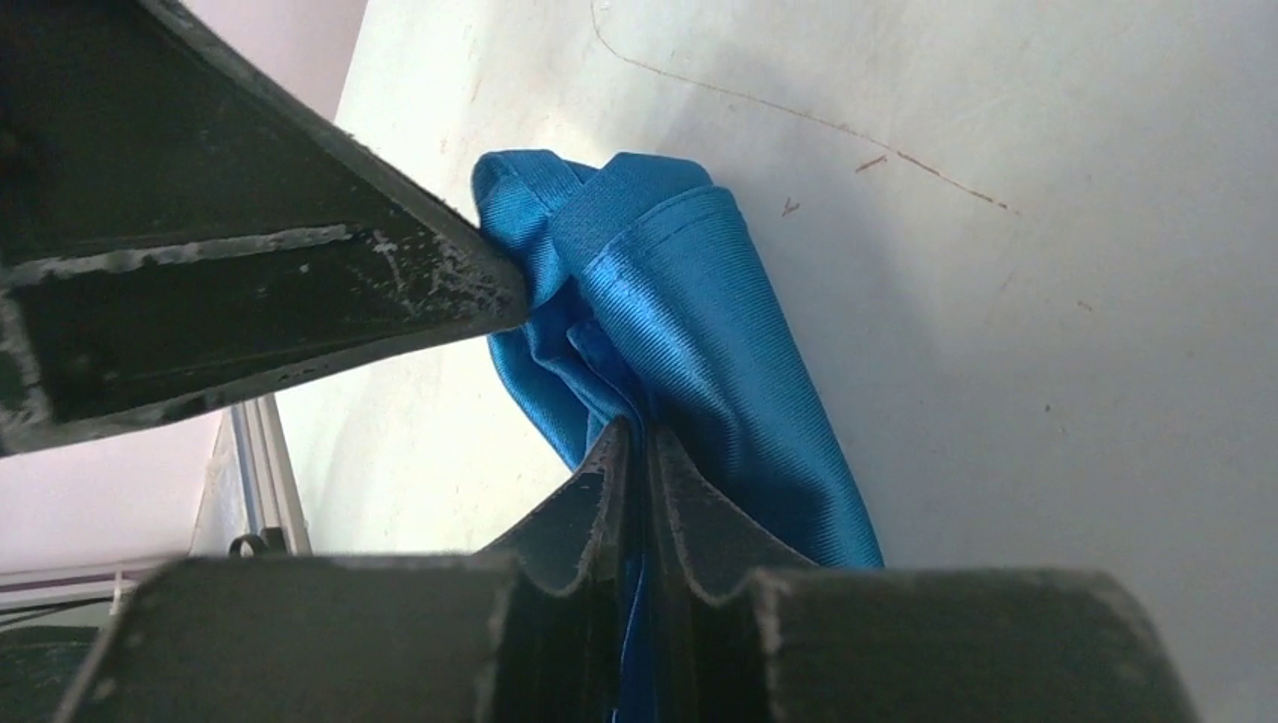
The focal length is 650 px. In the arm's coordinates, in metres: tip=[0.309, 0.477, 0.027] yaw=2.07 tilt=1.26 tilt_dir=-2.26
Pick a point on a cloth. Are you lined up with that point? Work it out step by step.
Cloth: pixel (654, 342)
Where the gripper would land if lowered vertically: (637, 435)
Offset right in the image: about 0.030 m
Offset up in the image: about 0.013 m
Image right, in the arm's axes = (cos(yaw), sin(yaw)) = (cos(2.07), sin(2.07)) = (-0.479, 0.878)
Image up, in the arm's axes = (-sin(yaw), cos(yaw)) = (-0.878, -0.479)
Move = offset right * image right + offset up * image up = 0.030 * (-0.479, 0.878) + 0.013 * (-0.878, -0.479) = (-0.026, 0.020) m
Target = tip + move = (0.309, 0.477) + (-0.026, 0.020) = (0.283, 0.497) m
Distance to move = sqrt((-0.026)^2 + 0.020^2) = 0.033 m
Lined up (within 0.02 m)? 0.033 >= 0.02, so no
